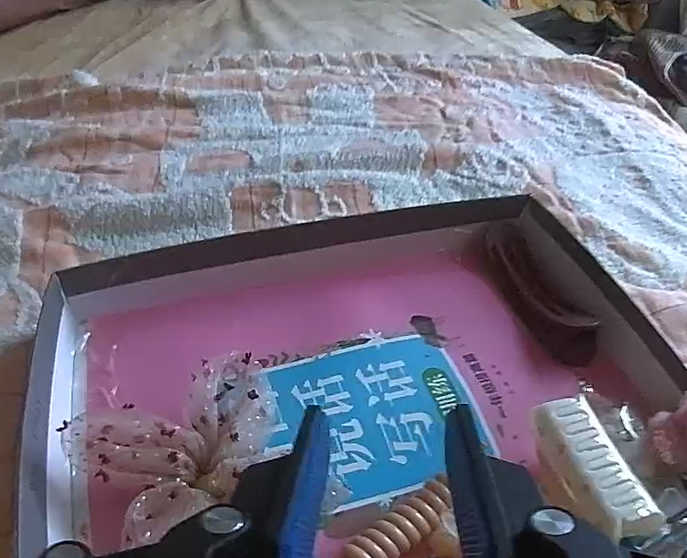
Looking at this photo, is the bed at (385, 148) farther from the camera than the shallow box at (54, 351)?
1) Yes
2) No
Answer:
1)
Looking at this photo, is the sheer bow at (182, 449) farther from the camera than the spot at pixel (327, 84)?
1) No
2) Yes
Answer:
1)
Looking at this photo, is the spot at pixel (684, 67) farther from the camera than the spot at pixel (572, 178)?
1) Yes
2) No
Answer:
1)
